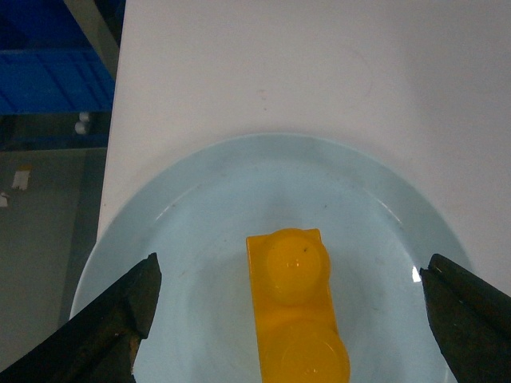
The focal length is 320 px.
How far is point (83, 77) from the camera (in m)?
0.661
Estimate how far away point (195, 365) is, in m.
0.146
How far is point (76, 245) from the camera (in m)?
0.876
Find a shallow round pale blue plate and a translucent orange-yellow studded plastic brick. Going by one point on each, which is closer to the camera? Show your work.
Shallow round pale blue plate: at (192, 231), depth ~ 16.6 cm
Translucent orange-yellow studded plastic brick: at (297, 311), depth ~ 11.0 cm
Comparison: 11.0 < 16.6
Answer: translucent orange-yellow studded plastic brick
